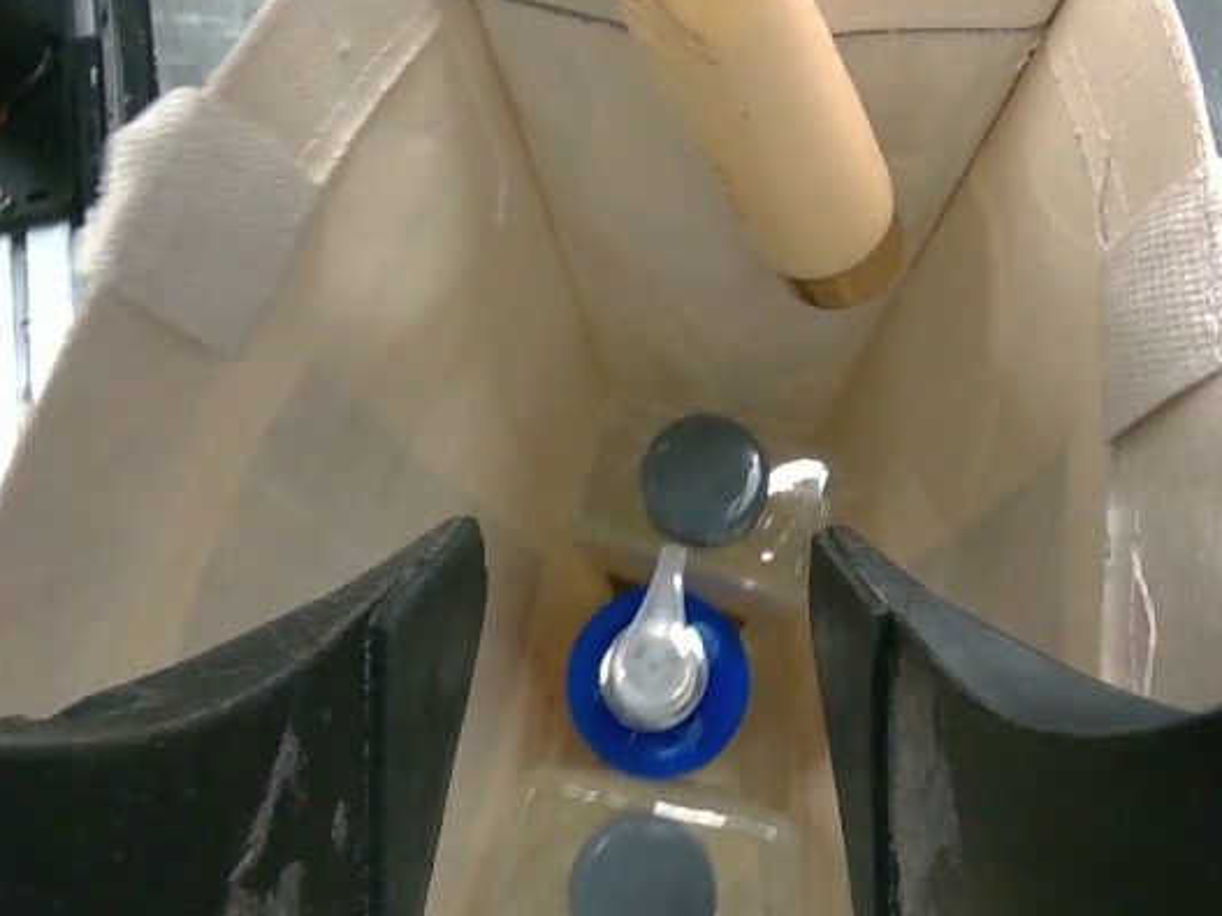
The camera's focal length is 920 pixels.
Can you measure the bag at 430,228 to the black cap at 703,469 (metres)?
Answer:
Approx. 0.091 metres.
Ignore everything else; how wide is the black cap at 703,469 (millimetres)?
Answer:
Approx. 33 millimetres.
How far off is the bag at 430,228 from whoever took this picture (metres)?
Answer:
Approx. 0.211 metres.
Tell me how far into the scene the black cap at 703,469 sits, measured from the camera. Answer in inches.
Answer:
Approx. 9.5 inches.
